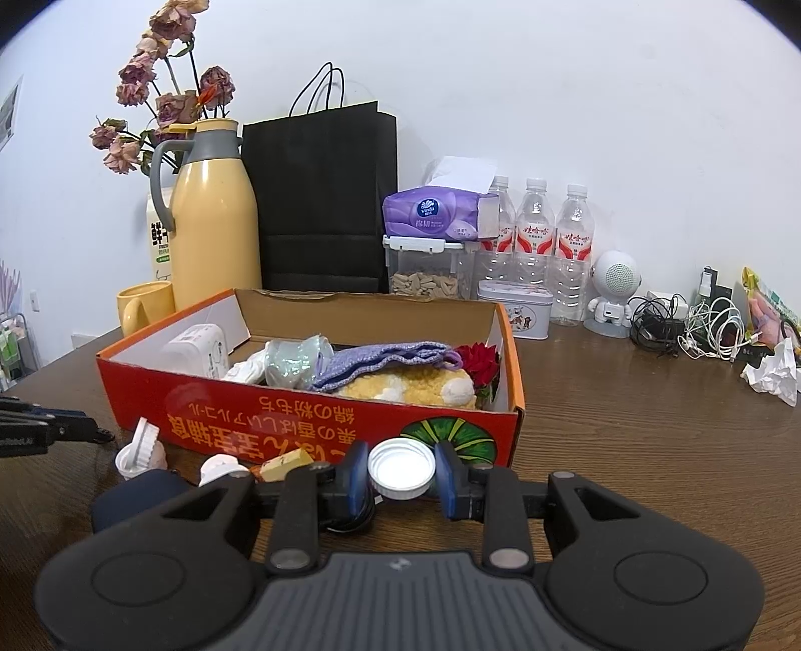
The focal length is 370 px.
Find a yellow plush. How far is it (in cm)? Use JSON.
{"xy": [416, 388], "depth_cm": 24.0}
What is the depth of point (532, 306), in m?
0.48
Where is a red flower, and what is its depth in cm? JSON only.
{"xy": [477, 358], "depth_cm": 30.2}
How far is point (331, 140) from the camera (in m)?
0.47
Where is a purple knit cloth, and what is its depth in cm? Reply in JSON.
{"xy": [381, 358], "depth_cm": 23.4}
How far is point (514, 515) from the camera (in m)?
0.07
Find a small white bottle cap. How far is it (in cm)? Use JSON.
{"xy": [401, 468], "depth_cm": 12.3}
